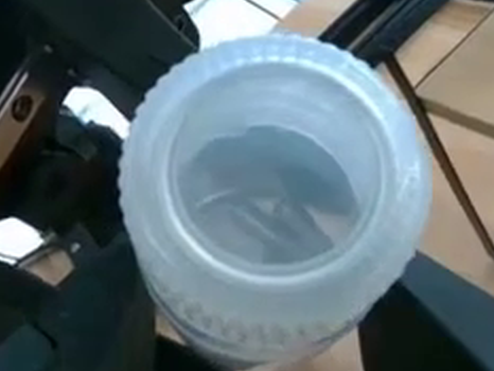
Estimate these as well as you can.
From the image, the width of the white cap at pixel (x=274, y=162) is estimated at 3.3 centimeters.
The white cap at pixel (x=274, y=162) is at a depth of 7.8 centimeters.
